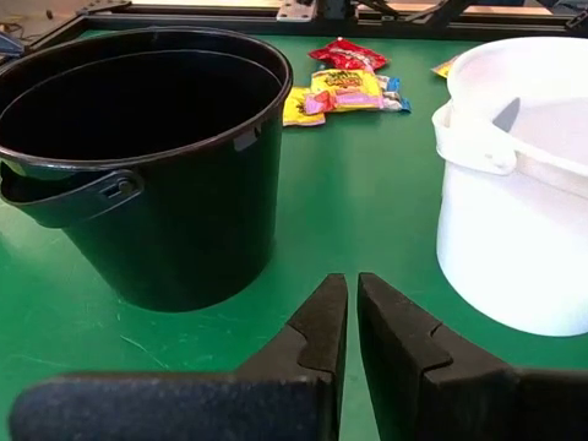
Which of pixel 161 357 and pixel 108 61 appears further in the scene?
pixel 108 61

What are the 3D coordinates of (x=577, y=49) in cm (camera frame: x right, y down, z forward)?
(16.4, -9.9, 21.8)

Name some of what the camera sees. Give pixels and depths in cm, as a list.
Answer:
- black bucket (143,161): 14.4 cm
- white bucket (573,172): 13.4 cm

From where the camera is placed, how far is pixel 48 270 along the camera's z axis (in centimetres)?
25.9

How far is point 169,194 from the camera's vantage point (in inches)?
6.28

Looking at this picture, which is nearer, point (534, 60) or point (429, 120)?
point (534, 60)

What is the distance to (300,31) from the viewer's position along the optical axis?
0.550 metres

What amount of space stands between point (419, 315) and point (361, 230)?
201mm

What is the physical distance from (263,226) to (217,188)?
0.196ft

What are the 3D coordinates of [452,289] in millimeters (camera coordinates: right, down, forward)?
(97, 42, 237)

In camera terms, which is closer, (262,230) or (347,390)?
(347,390)

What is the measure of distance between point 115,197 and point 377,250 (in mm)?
168

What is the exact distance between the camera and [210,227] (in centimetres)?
18.8

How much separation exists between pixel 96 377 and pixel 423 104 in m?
0.417

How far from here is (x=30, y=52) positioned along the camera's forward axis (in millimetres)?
486

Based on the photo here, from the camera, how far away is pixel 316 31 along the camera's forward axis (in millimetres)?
549

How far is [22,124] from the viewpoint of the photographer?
0.214 metres

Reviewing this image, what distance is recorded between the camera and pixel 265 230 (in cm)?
23.4
